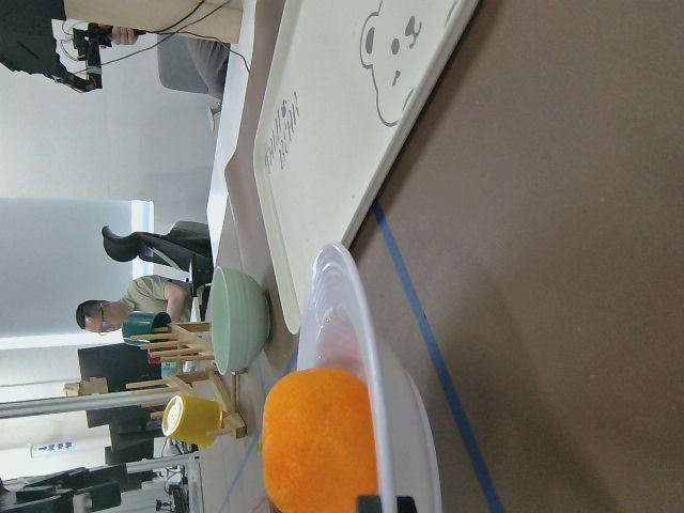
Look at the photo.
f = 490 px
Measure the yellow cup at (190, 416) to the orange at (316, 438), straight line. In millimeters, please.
roughly 631 millimeters
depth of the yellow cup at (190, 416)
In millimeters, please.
I'd say 753 millimeters.
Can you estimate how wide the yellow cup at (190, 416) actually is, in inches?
Around 3.5 inches across.
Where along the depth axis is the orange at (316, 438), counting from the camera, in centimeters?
The orange at (316, 438) sits about 19.0 centimeters away.
